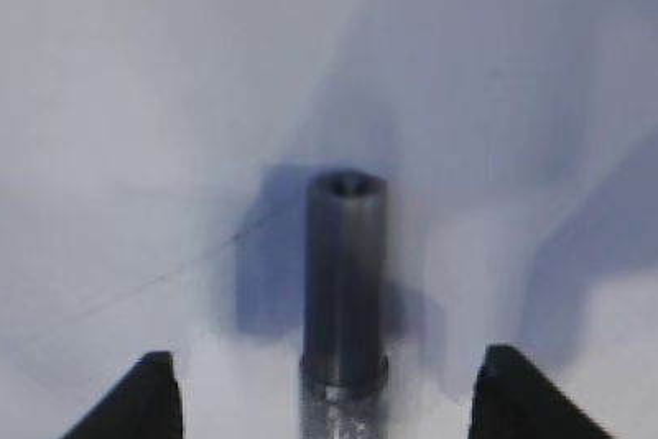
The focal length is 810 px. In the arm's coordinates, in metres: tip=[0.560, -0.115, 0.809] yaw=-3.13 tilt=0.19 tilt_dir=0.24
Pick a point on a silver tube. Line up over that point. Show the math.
Silver tube: pixel (342, 413)
Going straight down, the gripper lands at: (321, 371)
Error right in the image ≈ 0.004 m
Error up in the image ≈ -0.005 m
Image right, in the arm's axes = (cos(yaw), sin(yaw)) = (cos(-3.13), sin(-3.13)) = (-1.000, -0.012)
Image up, in the arm's axes = (-sin(yaw), cos(yaw)) = (0.012, -1.000)
Move = error right × image right + error up × image up = 0.004 × (-1.000, -0.012) + (-0.005) × (0.012, -1.000) = (-0.004, 0.005) m
Goal = tip + move = (0.560, -0.115) + (-0.004, 0.005) = (0.556, -0.110) m
Distance to move = √((-0.004)² + 0.005²) = 0.006 m
Lined up before the move (within 0.02 m)? 0.006 < 0.02, so yes
